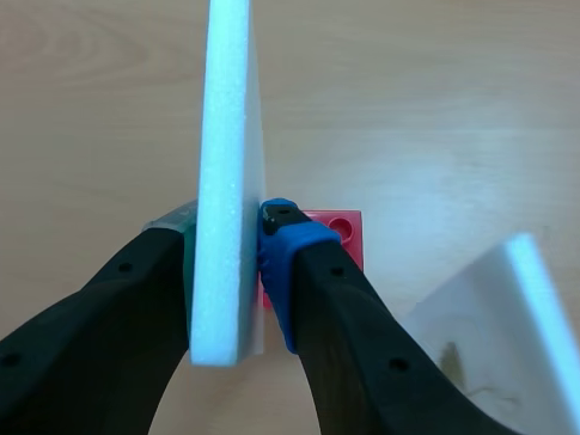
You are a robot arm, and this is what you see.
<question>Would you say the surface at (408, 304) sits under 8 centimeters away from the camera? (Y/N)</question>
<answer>N</answer>
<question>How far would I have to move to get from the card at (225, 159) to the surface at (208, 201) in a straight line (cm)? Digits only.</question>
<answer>0.9</answer>
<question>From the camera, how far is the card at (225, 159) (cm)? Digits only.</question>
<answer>9.3</answer>
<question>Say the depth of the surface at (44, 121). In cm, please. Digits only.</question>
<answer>22.3</answer>
